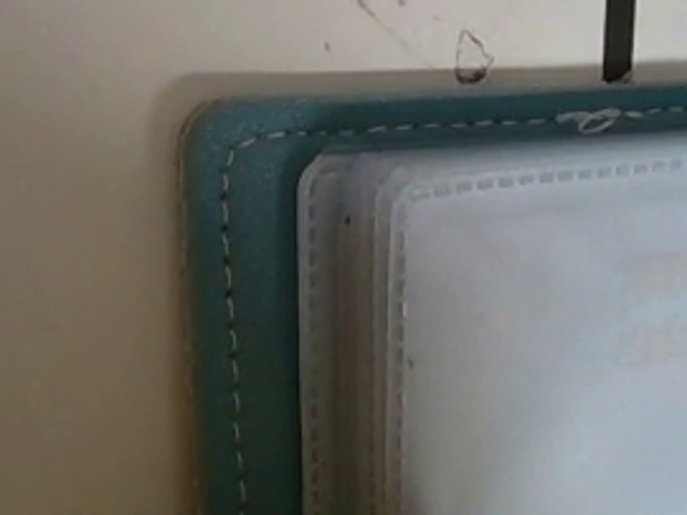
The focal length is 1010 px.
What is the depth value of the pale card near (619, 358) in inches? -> It's roughly 4.0 inches from the lens.
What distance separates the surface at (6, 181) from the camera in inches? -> It's about 3.4 inches away.
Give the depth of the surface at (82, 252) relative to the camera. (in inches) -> It's 3.5 inches away.
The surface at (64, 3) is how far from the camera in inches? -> Around 3.3 inches.
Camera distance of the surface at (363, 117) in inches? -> Roughly 3.7 inches from the viewpoint.
